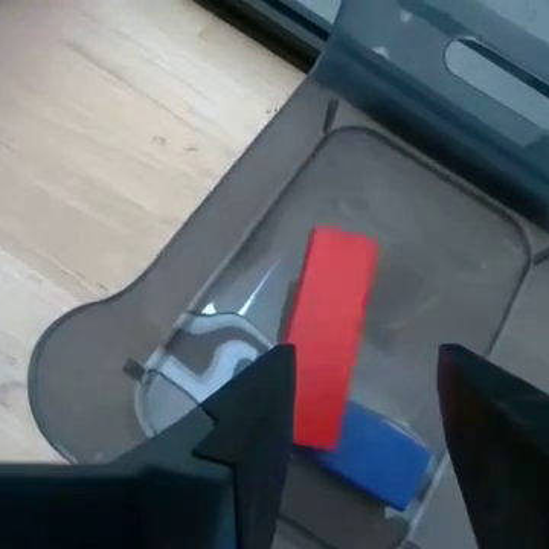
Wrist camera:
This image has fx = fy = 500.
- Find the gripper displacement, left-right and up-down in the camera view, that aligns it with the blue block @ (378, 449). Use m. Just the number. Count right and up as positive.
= 0.012, -0.071
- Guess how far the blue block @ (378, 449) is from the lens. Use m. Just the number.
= 0.187
